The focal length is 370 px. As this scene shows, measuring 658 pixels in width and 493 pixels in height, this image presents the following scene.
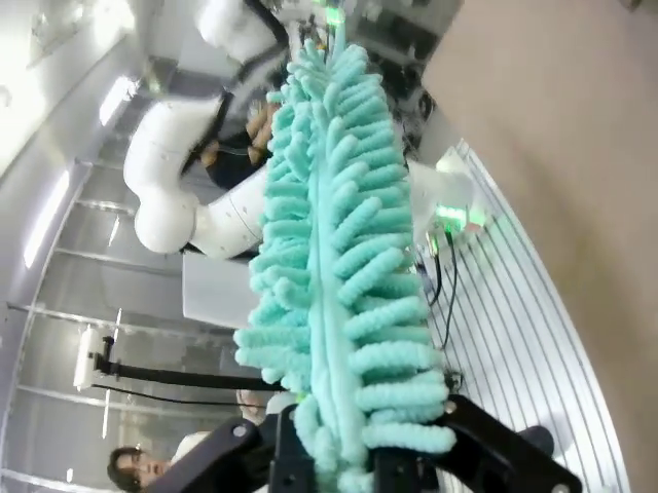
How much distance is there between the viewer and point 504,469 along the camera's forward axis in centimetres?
7.3

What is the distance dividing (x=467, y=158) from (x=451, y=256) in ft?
0.790

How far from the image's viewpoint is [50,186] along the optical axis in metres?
2.513

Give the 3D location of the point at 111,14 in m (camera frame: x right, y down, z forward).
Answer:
(-2.068, -2.273, 2.526)

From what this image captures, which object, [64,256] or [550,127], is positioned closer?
[550,127]

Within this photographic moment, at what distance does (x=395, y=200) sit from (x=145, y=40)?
522.2cm

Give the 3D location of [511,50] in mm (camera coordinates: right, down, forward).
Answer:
(322, -361, 529)

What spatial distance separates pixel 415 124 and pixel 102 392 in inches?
110.79

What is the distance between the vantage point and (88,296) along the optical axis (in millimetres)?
2508

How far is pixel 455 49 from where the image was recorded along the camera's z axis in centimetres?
67.6

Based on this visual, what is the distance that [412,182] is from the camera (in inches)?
29.10

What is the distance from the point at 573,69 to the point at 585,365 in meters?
0.466

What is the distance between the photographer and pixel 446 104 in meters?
0.699

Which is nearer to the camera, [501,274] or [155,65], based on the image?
[501,274]

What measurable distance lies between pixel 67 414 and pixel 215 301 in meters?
2.113

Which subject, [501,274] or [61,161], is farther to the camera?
[61,161]

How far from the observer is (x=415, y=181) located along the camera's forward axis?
0.744 metres

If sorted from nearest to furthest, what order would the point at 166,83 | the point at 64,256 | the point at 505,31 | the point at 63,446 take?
the point at 505,31 < the point at 63,446 < the point at 64,256 < the point at 166,83

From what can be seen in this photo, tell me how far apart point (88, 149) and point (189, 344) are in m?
2.321

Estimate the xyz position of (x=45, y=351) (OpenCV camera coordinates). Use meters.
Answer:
(-2.045, 0.703, 2.035)

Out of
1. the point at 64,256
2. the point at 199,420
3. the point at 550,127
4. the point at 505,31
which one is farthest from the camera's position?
the point at 64,256

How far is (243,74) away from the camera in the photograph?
626mm

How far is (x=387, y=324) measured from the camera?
0.103 metres
